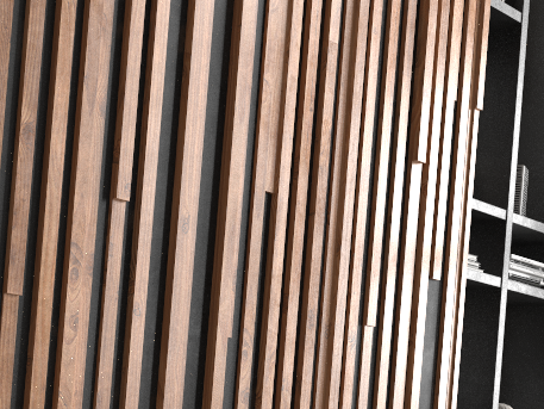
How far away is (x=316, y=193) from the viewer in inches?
133

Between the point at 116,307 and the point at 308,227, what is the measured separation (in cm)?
81

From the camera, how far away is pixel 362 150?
3.56m

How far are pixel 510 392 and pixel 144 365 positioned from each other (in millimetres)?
2453

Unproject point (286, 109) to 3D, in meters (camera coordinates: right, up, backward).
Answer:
(0.04, 0.28, -3.30)

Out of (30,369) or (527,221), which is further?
(527,221)

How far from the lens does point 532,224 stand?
179 inches

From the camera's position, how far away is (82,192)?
2.75 m

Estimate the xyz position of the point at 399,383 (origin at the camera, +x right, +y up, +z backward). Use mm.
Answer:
(443, -613, -3583)

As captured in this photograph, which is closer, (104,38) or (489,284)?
(104,38)

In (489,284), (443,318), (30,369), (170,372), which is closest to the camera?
(30,369)

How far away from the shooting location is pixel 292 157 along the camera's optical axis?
11.0 ft

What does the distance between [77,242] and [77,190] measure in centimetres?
13

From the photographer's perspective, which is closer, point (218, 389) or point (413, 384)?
point (218, 389)

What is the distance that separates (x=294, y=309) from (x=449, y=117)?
41.8 inches

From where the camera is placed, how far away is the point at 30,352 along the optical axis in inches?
102

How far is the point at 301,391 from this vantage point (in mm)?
3236

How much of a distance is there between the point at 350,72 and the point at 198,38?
67 centimetres

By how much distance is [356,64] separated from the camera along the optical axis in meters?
3.55

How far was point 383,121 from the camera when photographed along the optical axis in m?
3.64

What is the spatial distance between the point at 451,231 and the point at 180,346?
1.33 meters

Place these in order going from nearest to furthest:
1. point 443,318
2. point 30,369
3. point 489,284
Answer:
point 30,369 < point 443,318 < point 489,284

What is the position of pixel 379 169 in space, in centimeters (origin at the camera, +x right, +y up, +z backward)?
(36, 11, -360)
